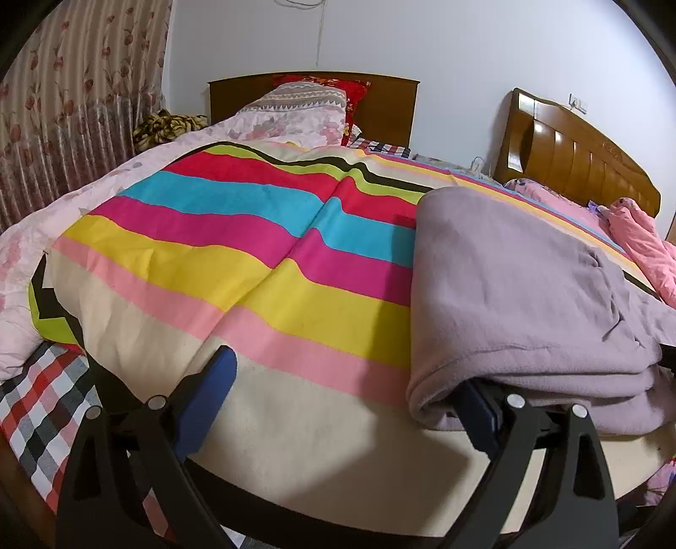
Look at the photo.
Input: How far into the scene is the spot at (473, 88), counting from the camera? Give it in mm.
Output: about 1125 millimeters
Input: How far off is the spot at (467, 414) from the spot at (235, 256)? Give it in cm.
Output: about 16.2 centimeters
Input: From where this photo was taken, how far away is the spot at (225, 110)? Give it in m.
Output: about 1.510 meters
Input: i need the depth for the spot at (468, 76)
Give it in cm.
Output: about 108.6 centimeters
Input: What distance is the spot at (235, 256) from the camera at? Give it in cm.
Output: about 17.0 centimeters
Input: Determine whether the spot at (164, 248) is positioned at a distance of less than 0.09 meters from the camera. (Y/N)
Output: N
